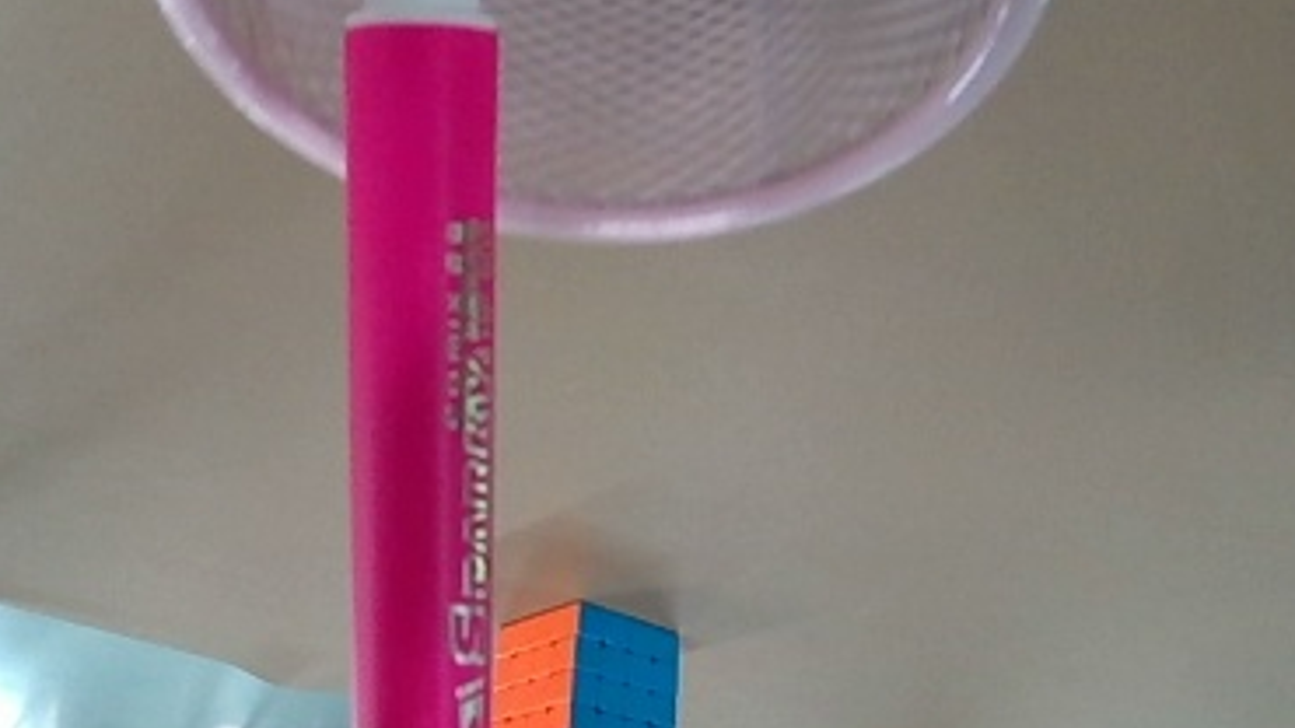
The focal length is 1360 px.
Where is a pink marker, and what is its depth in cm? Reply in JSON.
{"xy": [425, 456], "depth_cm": 13.0}
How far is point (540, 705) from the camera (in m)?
0.576
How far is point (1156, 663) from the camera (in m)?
0.609
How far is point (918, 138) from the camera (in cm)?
14.9
